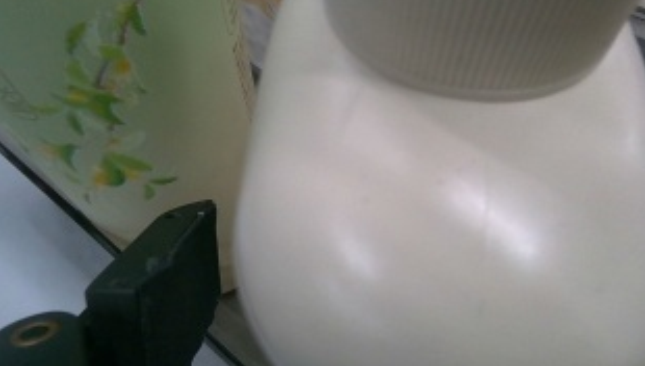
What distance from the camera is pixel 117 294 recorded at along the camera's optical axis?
66 millimetres

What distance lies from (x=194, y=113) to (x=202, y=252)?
0.173 feet

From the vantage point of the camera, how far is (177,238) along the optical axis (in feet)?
0.266

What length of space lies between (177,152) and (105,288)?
0.070 meters

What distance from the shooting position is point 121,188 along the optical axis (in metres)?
0.137

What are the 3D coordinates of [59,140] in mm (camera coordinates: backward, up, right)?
(-119, 11, -68)

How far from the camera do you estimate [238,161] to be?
0.155 m

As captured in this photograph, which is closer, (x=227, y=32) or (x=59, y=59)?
(x=59, y=59)

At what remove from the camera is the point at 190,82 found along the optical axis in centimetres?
11.9

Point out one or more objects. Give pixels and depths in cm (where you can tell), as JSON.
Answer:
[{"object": "cream bottle", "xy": [458, 265]}, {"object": "green bottle", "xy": [107, 77], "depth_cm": 10.5}]

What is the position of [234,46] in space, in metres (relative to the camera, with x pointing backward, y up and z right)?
(-0.133, 0.039, -0.025)

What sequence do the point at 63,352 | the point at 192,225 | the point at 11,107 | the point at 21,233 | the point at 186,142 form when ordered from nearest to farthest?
the point at 63,352 < the point at 192,225 < the point at 11,107 < the point at 186,142 < the point at 21,233

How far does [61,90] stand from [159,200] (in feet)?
0.160

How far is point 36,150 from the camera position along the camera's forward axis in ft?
0.419

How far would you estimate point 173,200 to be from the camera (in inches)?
5.78

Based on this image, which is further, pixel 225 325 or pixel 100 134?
pixel 225 325

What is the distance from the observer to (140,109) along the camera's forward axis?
0.115m

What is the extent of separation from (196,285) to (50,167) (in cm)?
8.0
